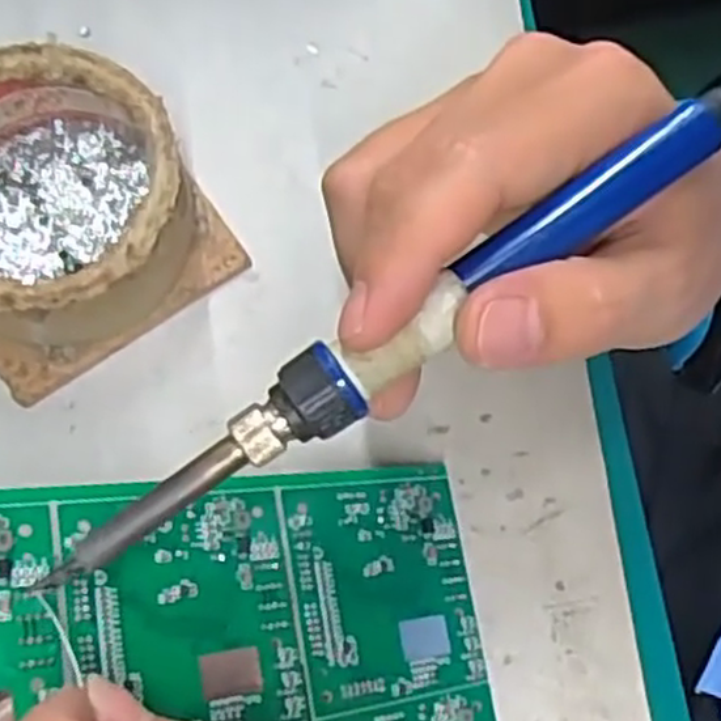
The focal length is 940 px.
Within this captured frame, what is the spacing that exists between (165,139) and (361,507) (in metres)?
0.121

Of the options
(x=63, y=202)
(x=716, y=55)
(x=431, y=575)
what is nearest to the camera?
(x=431, y=575)

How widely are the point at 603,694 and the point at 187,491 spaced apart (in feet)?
0.470

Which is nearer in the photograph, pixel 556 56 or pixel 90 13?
pixel 556 56

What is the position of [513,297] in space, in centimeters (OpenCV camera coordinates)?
(3.2, -1.3, 19.8)

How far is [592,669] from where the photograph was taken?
27.4 centimetres

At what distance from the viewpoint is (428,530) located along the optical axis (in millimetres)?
274

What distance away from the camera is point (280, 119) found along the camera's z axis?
0.322 m

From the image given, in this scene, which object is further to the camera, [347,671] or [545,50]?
[347,671]

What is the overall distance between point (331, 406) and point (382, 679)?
0.296 ft

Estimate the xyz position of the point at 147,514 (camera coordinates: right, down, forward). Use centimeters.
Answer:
(-4.8, 3.5, 20.8)

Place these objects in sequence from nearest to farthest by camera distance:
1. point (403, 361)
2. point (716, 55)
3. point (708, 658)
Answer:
point (403, 361) < point (708, 658) < point (716, 55)

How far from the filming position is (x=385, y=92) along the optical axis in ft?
1.068

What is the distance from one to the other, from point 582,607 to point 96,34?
0.251 meters

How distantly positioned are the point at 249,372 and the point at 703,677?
0.272m

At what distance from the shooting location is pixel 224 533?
0.787ft

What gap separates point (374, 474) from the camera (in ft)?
0.891

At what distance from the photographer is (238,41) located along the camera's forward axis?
32.9 centimetres

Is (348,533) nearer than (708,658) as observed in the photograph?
Yes

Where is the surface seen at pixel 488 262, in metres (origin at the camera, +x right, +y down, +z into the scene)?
(0.028, -0.021, 0.204)

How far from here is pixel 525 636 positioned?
0.277 meters

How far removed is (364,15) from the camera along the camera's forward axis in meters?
0.334

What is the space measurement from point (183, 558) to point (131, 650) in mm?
26
